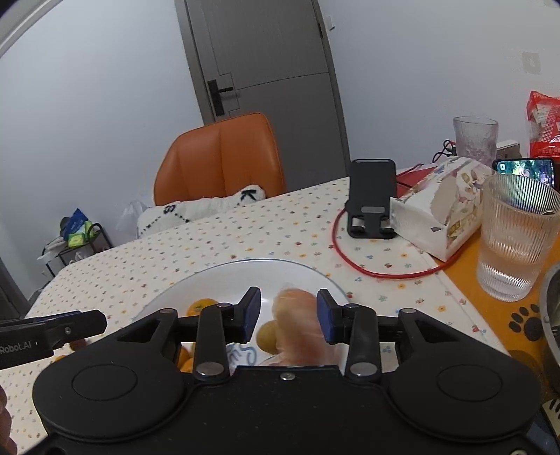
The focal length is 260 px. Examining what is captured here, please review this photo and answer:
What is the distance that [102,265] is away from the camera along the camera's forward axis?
426 millimetres

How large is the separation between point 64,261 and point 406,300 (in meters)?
2.38

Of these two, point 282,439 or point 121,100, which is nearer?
point 282,439

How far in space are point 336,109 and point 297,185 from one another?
60.0 centimetres

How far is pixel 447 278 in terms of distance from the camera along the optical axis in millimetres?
224

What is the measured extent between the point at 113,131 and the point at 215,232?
5.141 ft

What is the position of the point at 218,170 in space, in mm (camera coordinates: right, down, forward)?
(-221, -192, 804)

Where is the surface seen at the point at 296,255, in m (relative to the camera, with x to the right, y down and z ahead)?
(0.011, 0.030, 0.326)

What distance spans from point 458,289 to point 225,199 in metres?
0.64

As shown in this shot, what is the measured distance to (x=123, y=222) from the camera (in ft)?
4.64

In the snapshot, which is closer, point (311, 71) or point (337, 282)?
point (337, 282)

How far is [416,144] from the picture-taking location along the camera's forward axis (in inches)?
38.29

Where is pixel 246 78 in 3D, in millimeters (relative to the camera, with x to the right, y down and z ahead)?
(-256, -949, 1419)

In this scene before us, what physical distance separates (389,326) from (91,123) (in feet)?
6.58

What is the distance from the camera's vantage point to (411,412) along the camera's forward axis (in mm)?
39

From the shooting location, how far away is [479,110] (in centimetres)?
56.5

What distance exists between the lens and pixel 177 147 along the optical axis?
0.81 meters

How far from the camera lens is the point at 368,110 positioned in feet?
4.16

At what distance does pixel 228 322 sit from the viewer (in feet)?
0.31

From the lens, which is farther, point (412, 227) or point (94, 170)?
point (94, 170)

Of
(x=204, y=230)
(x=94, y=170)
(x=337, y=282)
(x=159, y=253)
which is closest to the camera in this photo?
(x=337, y=282)

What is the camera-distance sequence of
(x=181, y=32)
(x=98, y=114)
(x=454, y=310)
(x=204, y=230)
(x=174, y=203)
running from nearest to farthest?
(x=454, y=310) → (x=204, y=230) → (x=174, y=203) → (x=181, y=32) → (x=98, y=114)

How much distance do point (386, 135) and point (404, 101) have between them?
0.27 metres
